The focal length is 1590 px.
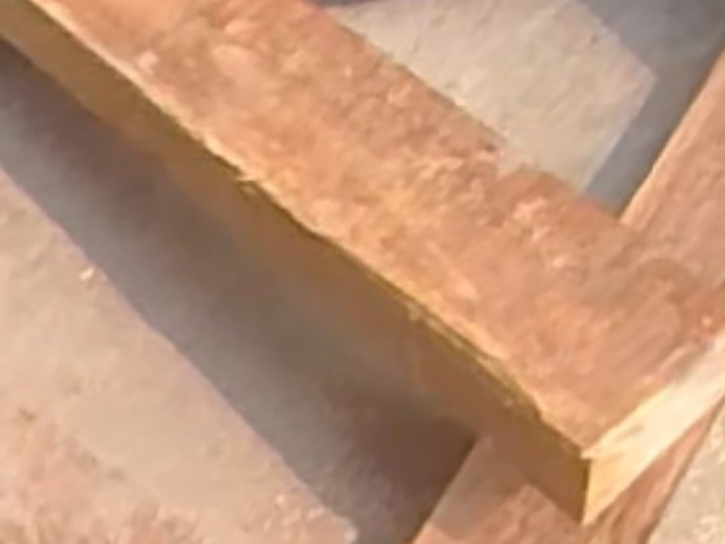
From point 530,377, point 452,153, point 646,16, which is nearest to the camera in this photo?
point 530,377

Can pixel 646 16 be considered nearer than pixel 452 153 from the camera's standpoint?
No

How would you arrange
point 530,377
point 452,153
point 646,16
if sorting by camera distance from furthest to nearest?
point 646,16 > point 452,153 > point 530,377

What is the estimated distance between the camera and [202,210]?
0.512m

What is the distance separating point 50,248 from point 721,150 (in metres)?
0.223

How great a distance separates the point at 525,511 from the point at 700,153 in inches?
5.30

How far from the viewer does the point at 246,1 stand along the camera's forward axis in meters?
0.444

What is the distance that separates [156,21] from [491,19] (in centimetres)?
18.7

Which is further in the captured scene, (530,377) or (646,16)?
(646,16)

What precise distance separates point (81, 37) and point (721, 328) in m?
0.190

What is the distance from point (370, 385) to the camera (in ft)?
1.677

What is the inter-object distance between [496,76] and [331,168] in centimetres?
18.4

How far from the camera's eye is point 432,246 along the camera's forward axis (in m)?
0.388

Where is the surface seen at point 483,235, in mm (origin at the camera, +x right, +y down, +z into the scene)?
(30, -9, 391)

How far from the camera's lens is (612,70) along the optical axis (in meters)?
0.574

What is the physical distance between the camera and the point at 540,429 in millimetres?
368

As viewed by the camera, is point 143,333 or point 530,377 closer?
point 530,377

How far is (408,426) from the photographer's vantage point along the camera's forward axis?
505 mm

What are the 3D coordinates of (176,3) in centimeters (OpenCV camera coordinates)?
(-5.2, -7.6, 44.3)

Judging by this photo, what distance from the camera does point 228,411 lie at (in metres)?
0.505

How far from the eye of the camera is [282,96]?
420 millimetres

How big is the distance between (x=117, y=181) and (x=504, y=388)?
21.5 centimetres

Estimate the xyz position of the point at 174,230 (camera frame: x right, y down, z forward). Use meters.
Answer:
(-0.063, -0.014, 0.527)
